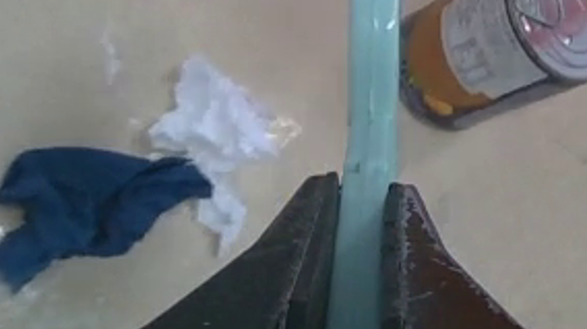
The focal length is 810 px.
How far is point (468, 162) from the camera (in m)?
0.466
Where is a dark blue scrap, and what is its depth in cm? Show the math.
Position in the image: (87, 199)
Edge pixels: (72, 147), (109, 256)
Size in pixels = √((109 − 72)² + (256 − 147)²) = 115 px
Actual size ≈ 4.8 cm
Depth = focal length × actual size ÷ size in pixels = 810 × 4.8 ÷ 115 = 33.8 cm
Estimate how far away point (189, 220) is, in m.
0.367
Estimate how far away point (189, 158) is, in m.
0.374
